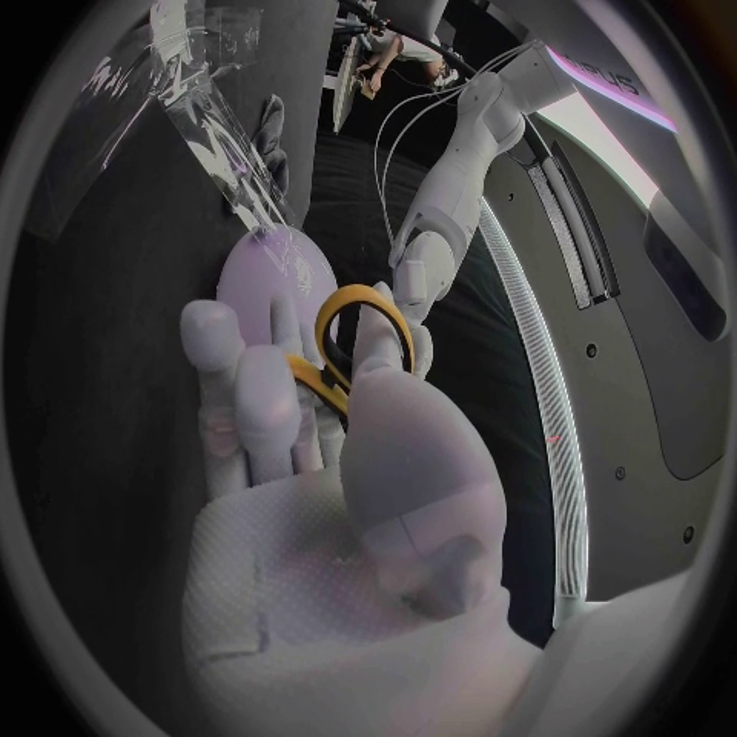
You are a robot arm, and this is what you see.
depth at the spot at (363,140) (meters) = 1.98
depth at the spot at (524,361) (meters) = 1.27
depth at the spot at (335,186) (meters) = 1.37
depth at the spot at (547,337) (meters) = 1.13
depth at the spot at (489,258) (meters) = 1.65
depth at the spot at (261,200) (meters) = 0.15
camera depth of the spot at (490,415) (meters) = 1.01
